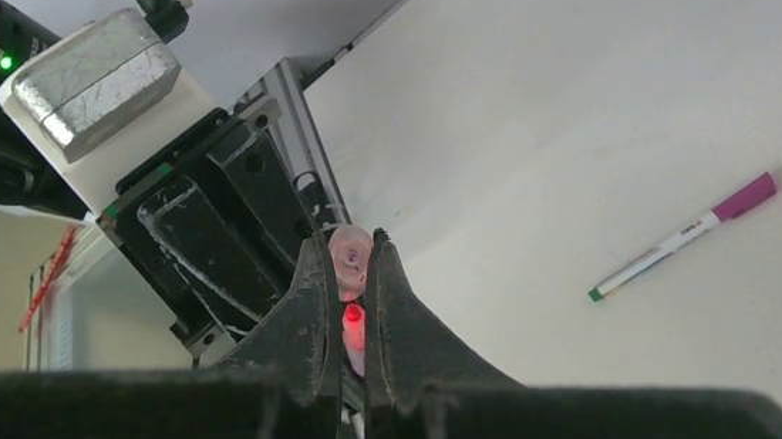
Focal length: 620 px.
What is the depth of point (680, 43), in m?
0.477
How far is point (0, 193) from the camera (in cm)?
28.4
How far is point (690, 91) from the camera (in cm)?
45.9
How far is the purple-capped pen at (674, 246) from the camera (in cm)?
40.0
